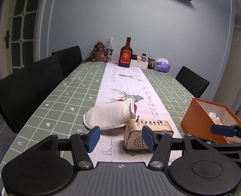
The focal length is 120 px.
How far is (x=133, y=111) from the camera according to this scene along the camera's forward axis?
321 mm

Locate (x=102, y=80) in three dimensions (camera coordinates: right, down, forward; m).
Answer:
(-0.097, -0.092, 0.654)

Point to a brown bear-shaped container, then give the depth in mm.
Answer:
[99, 53], 995 mm

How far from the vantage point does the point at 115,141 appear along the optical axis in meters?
0.309

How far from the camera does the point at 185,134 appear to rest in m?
0.373

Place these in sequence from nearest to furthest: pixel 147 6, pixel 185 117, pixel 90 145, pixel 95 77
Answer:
pixel 90 145, pixel 185 117, pixel 95 77, pixel 147 6

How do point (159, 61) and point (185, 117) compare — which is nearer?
point (185, 117)

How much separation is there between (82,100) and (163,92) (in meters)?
0.454

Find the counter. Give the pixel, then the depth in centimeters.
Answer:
(51, 107), 37.3 centimeters

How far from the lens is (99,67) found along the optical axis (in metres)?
0.878

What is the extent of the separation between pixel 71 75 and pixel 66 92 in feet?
0.673

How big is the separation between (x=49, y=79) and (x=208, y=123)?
0.614m

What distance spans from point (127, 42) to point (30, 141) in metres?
0.917

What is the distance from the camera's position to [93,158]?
0.814ft

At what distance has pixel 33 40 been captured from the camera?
104.5cm

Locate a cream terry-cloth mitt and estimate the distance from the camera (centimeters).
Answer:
[108, 115], 34.8 centimeters

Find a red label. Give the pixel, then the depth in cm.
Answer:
[125,55], 94.6 cm

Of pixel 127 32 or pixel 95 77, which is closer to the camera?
pixel 95 77

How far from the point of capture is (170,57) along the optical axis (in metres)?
1.134

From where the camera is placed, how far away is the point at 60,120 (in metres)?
0.335

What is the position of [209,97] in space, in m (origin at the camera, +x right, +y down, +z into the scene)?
(1.247, -0.013, 1.394)
